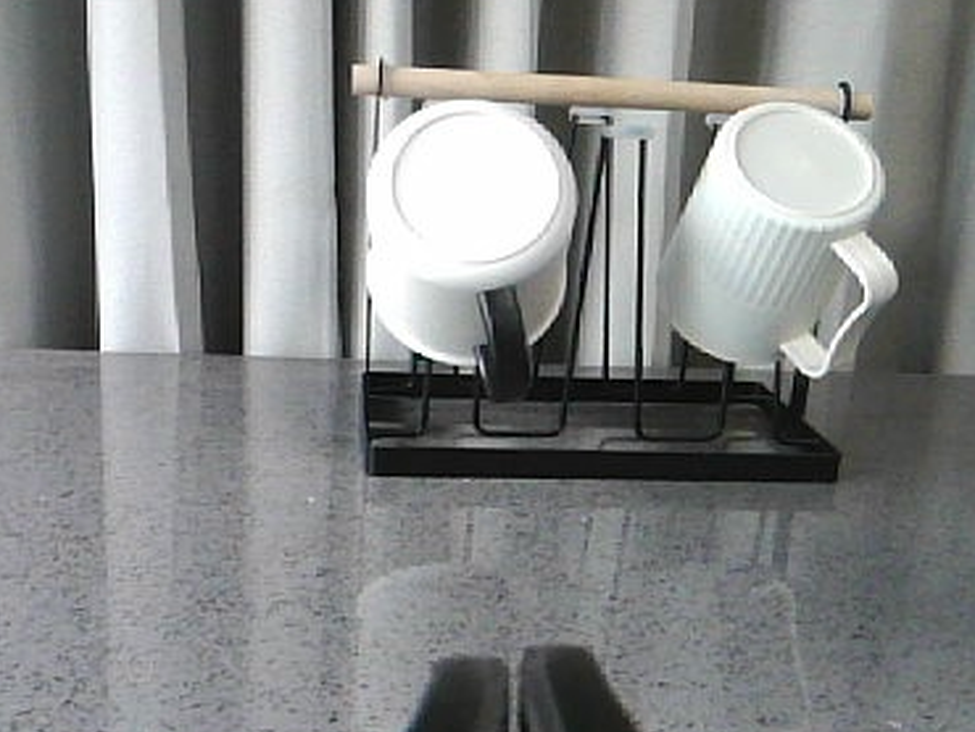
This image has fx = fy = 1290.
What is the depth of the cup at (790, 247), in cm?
57.8
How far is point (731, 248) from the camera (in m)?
0.566
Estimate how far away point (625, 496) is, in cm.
57.9
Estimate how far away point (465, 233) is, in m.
0.519
